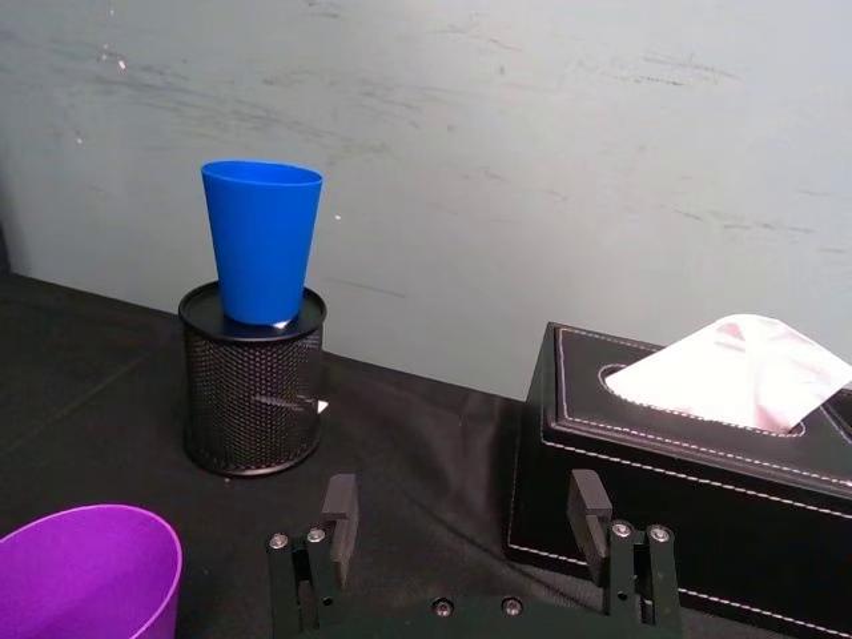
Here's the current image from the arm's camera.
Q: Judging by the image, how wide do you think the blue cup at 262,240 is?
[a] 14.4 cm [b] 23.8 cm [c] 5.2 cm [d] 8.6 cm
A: [c]
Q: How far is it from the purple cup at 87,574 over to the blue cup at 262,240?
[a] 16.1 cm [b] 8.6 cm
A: [a]
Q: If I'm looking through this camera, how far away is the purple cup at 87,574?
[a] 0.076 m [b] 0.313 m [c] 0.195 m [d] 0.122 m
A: [c]
